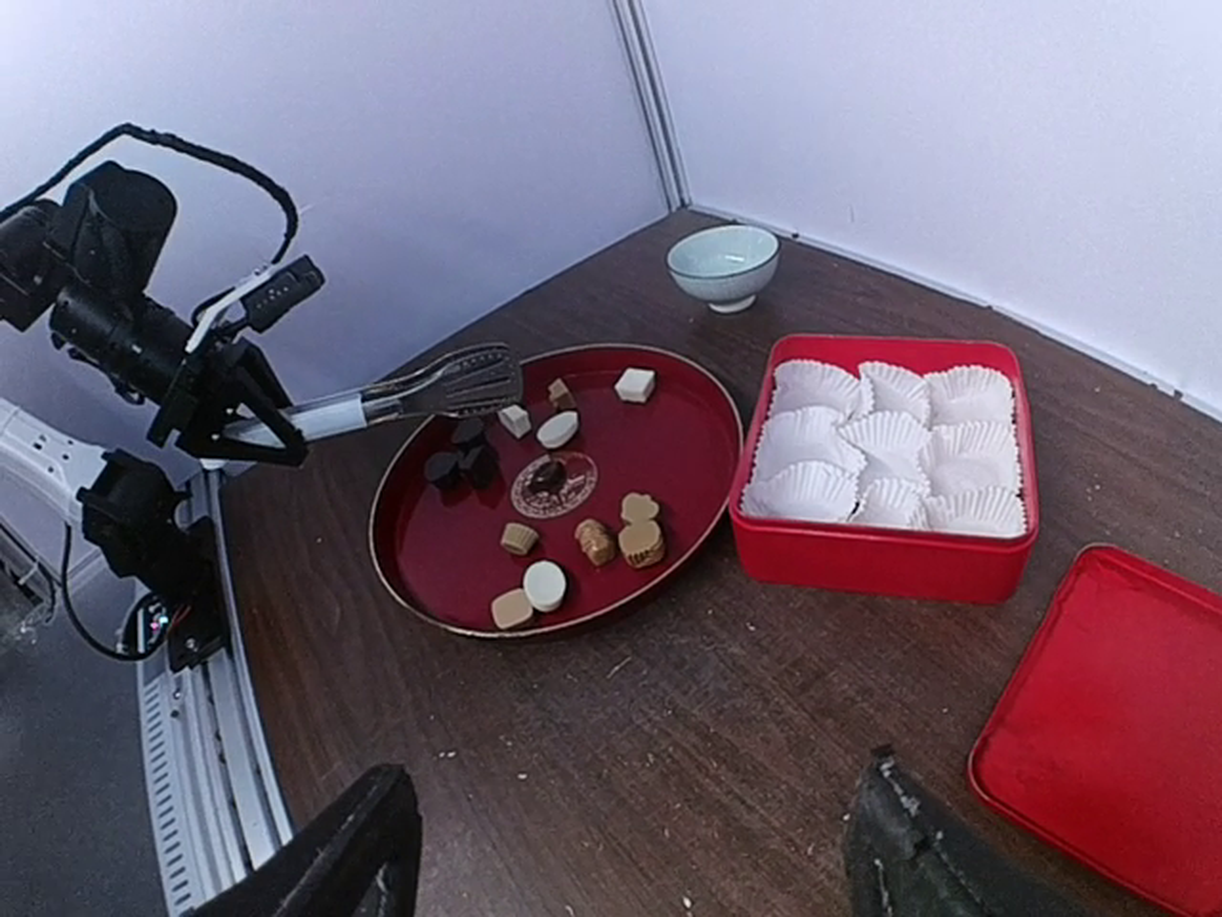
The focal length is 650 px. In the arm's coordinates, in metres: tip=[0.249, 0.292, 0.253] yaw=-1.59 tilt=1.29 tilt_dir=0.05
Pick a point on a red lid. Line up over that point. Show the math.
Red lid: at (1096, 753)
Where the gripper would land: below the image
Gap right in the image ≈ 0.195 m
Gap up in the image ≈ 0.053 m
Image right, in the arm's axes = (cos(yaw), sin(yaw)) = (cos(-1.59), sin(-1.59)) = (-0.019, -1.000)
Image up, in the arm's axes = (-sin(yaw), cos(yaw)) = (1.000, -0.019)
Move = gap right × image right + gap up × image up = 0.195 × (-0.019, -1.000) + 0.053 × (1.000, -0.019) = (0.049, -0.196) m
Goal = tip + move = (0.249, 0.292) + (0.049, -0.196) = (0.298, 0.096) m
Length of the move = √(0.049² + (-0.196)²) = 0.202 m
Lined up before moving (within 0.02 m)? 0.202 ≥ 0.02, so no
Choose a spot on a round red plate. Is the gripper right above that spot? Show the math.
Round red plate: at (673, 447)
Where the gripper would land: below the image
Gap right in the image ≈ -0.016 m
Gap up in the image ≈ 0.350 m
Image right, in the arm's axes = (cos(yaw), sin(yaw)) = (cos(-1.59), sin(-1.59)) = (-0.019, -1.000)
Image up, in the arm's axes = (-sin(yaw), cos(yaw)) = (1.000, -0.019)
Move = gap right × image right + gap up × image up = -0.016 × (-0.019, -1.000) + 0.350 × (1.000, -0.019) = (0.350, 0.009) m
Goal = tip + move = (0.249, 0.292) + (0.350, 0.009) = (0.599, 0.301) m
Length of the move = √(0.350² + 0.009²) = 0.350 m
Lined up (within 0.02 m)? 0.350 ≥ 0.02, so no
